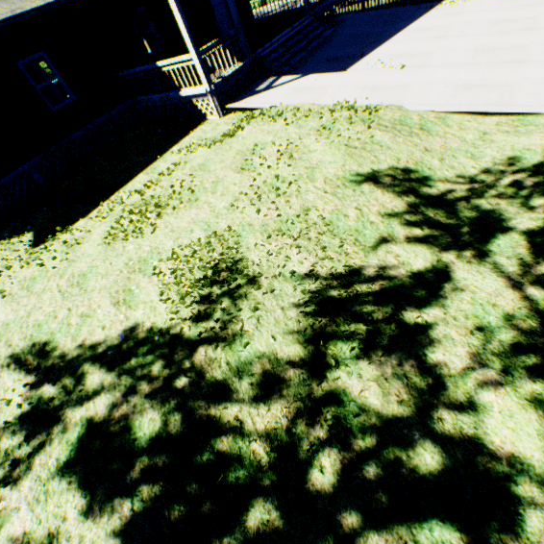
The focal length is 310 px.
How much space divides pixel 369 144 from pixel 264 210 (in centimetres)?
287

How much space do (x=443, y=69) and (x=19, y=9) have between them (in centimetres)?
1269

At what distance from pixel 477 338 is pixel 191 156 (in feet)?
27.0

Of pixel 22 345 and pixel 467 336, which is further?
pixel 22 345

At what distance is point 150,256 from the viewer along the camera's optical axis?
6156 mm

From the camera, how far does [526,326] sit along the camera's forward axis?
3935 mm

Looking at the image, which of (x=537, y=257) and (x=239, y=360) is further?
(x=537, y=257)

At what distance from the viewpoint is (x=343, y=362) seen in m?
4.20

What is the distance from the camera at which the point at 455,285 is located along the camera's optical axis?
4563mm

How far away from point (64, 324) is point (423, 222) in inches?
261

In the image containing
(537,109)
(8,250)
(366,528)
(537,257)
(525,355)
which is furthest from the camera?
(8,250)

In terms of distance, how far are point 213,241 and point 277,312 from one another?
80.8 inches

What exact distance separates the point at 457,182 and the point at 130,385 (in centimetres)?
679

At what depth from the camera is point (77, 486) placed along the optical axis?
3.68 m

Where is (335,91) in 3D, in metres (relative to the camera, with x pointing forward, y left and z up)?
(9.67, -2.01, 5.69)

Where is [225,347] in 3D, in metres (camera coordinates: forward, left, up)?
(4.36, 0.66, -1.07)

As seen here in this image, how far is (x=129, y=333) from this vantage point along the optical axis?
5.03 meters

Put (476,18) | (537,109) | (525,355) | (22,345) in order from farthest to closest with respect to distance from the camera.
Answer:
(476,18)
(537,109)
(22,345)
(525,355)

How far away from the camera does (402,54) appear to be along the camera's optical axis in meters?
10.4

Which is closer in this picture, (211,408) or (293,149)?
(211,408)

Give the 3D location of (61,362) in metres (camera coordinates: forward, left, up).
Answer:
(4.97, 3.41, -1.47)

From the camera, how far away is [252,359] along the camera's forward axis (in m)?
4.25

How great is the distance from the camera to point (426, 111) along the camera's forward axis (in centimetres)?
784
